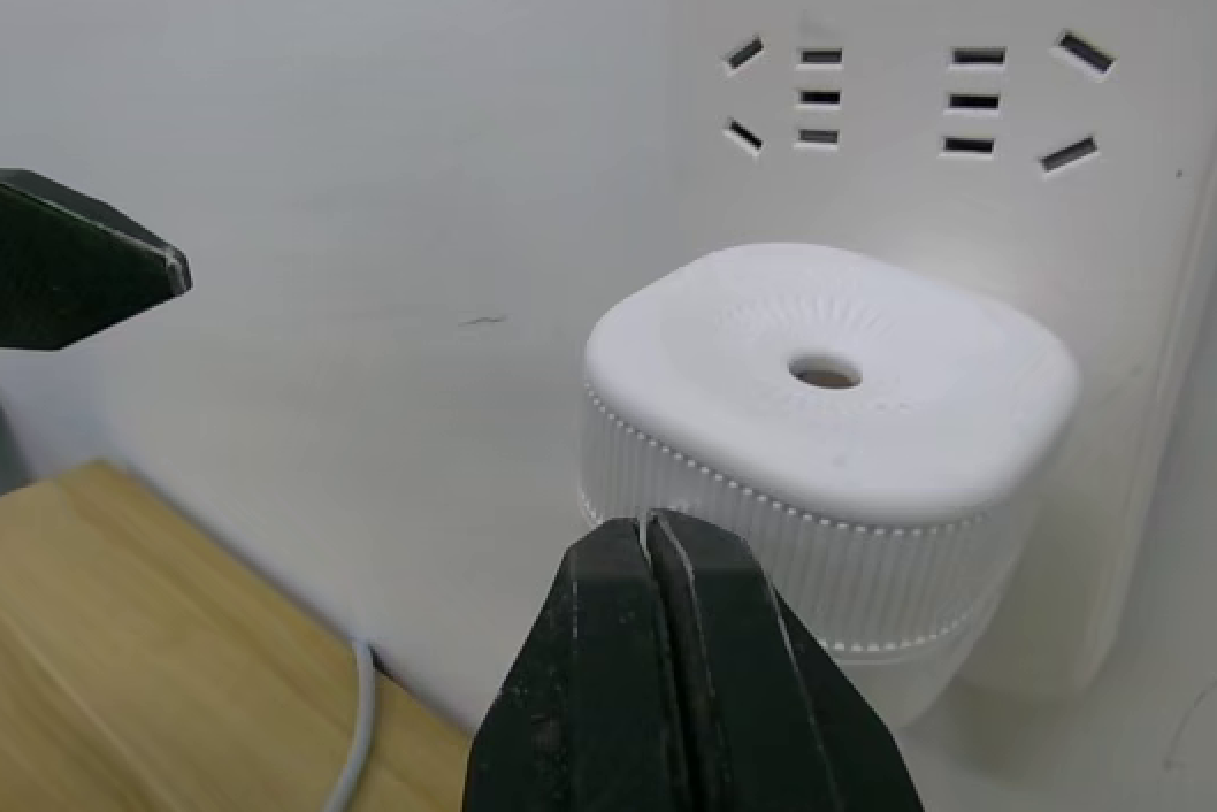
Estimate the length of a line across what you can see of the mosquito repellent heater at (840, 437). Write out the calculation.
True span ≈ 6.3 cm
Endpoints: (632, 296), (1018, 558)
Span in the image = √((1018 − 632)² + (558 − 296)²) = 467 px
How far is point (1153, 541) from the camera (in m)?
0.170
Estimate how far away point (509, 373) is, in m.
0.281
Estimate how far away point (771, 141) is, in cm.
15.7
